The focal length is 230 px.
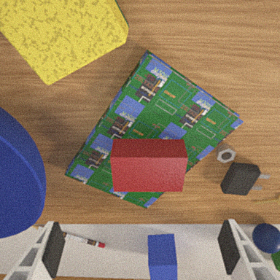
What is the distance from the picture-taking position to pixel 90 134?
0.257 metres

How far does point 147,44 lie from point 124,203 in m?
0.219

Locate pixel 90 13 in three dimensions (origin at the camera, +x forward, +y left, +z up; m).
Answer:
(0.152, 0.032, 0.081)

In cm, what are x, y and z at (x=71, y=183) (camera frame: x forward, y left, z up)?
(31.1, 9.0, -5.7)

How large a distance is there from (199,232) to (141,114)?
0.255 meters

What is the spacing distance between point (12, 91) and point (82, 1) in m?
0.127

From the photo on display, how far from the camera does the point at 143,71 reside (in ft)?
0.667

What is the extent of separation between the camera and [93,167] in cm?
27.4

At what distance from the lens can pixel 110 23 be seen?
0.155m

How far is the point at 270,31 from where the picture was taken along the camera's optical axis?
0.633 ft

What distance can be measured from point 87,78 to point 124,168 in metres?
0.093

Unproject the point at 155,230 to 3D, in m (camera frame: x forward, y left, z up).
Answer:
(0.382, -0.026, -0.148)

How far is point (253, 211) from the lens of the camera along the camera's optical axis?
13.63 inches

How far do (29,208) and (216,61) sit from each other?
0.799 feet

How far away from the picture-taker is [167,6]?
7.22 inches

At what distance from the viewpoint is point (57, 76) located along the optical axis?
0.586 ft

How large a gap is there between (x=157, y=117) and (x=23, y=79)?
13.0 centimetres

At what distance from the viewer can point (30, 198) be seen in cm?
26.5
